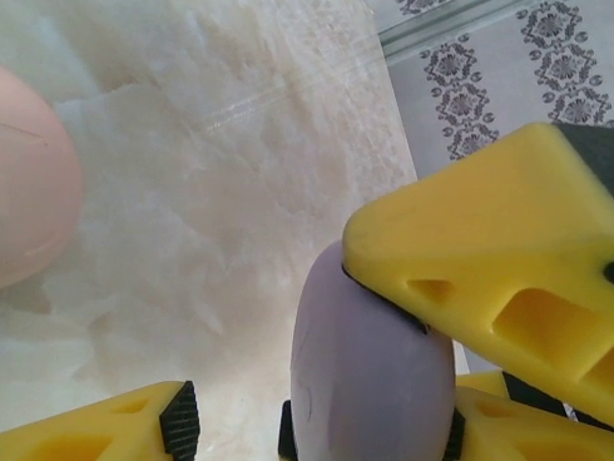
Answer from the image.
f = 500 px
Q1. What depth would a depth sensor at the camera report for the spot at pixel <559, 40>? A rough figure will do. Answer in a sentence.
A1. From the lens, the spot at pixel <559, 40> is about 626 mm away.

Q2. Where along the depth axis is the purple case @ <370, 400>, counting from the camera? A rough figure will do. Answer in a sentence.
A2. The estimated depth of the purple case @ <370, 400> from the camera is 68 mm.

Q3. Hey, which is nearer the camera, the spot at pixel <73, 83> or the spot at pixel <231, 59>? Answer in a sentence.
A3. Of the spot at pixel <73, 83> and the spot at pixel <231, 59>, the camera is closer to the spot at pixel <73, 83>.

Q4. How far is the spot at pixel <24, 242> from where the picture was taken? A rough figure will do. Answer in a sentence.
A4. The spot at pixel <24, 242> sits 100 mm from the camera.

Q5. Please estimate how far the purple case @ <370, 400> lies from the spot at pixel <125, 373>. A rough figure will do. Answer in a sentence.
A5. The 3D distance between the purple case @ <370, 400> and the spot at pixel <125, 373> comes to 91 mm.

